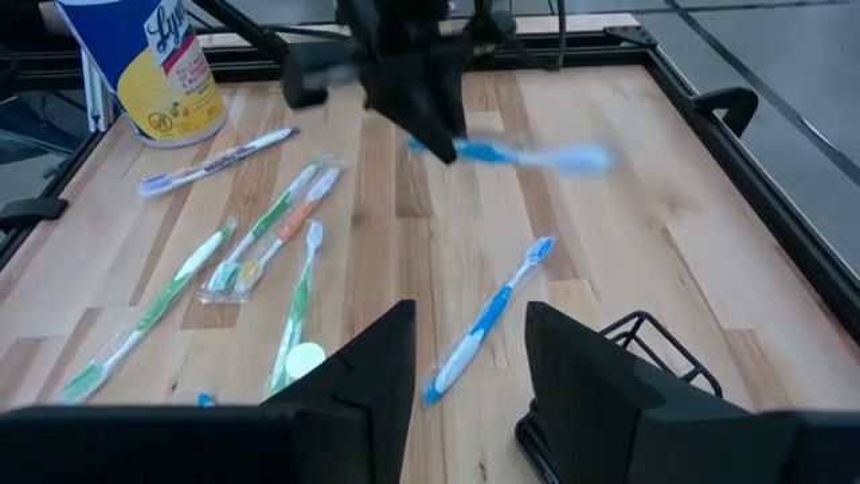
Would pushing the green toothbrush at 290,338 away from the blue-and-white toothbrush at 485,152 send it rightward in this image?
no
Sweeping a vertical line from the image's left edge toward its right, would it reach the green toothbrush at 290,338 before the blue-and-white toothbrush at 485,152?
yes
